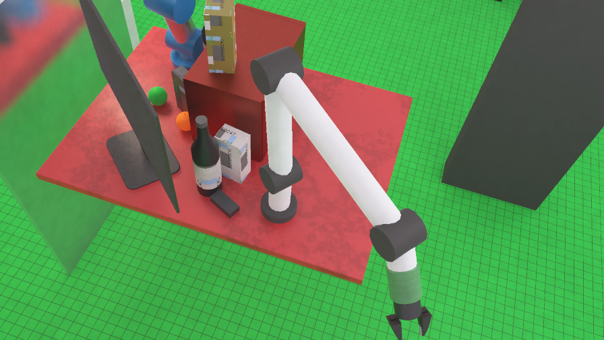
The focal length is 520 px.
From the lens, the bottle at pixel <205, 160> is about 1.4 m away.
Comparing the surface at <561, 252> with the block at pixel <224, 203>, the object at greater depth is the surface at <561, 252>.
The segment joining the bottle at pixel <205, 160> and the monitor at pixel <136, 114> has a length of 0.2 m.
From where the picture was taken, the ball at pixel <157, 96> is about 1.7 m away.
The distance from the camera to the surface at <67, 331> comes out to 2.1 m.
